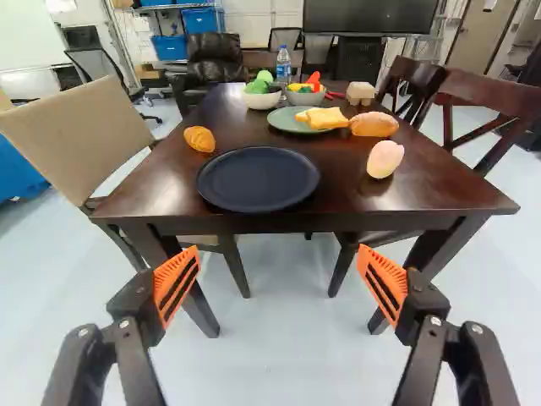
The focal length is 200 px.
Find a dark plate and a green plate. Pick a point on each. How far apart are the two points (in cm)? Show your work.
Dark plate: pixel (258, 178), depth ≈ 41.8 cm
Green plate: pixel (284, 120), depth ≈ 68.8 cm
Gap in the image plane ≈ 24.9 cm
Depth gap = 68.8 − 41.8 = 27.0 cm
Total distance = √(gap in the image plane² + depth gap²) = √(24.9² + 27.0²) = 36.7 cm
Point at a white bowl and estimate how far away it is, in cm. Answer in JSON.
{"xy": [261, 101], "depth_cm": 76.5}
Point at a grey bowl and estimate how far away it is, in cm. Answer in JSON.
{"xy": [306, 98], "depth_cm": 76.5}
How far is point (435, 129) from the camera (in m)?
2.330
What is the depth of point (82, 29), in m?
3.337
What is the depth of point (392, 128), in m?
0.574
